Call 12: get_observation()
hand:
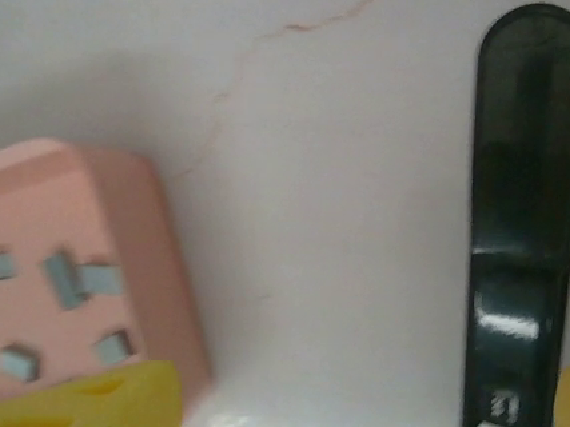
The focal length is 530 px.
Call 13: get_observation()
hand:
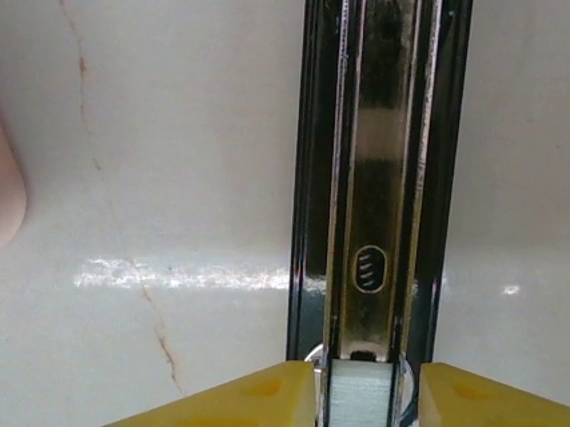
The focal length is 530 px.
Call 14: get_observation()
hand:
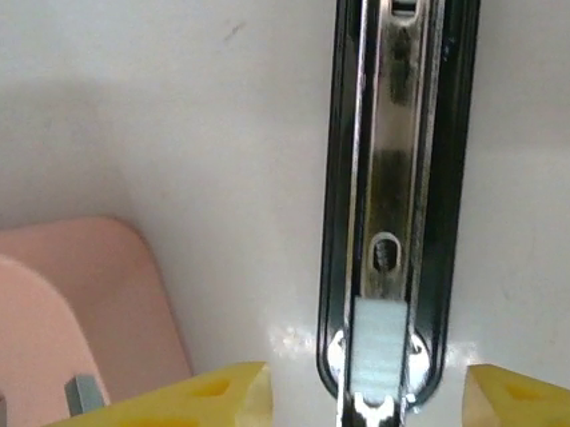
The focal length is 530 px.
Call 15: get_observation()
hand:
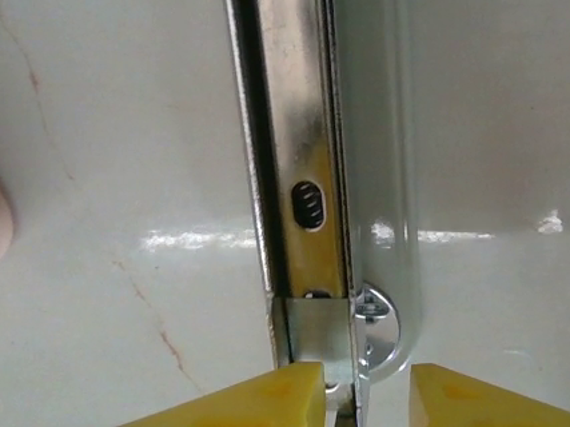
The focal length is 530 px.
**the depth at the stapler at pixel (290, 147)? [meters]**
about 0.085 m

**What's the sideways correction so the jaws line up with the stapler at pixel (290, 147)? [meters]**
left by 0.013 m

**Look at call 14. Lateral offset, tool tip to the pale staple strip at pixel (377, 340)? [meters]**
right by 0.002 m

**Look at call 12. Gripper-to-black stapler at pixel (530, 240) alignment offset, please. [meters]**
right by 0.042 m; up by 0.002 m

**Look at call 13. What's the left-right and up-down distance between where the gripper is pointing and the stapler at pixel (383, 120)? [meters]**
right by 0.002 m; up by 0.046 m

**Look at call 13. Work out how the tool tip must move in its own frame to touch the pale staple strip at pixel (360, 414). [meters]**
left by 0.001 m; down by 0.009 m; forward by 0.002 m

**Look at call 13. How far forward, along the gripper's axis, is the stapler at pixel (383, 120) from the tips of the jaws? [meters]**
about 0.013 m

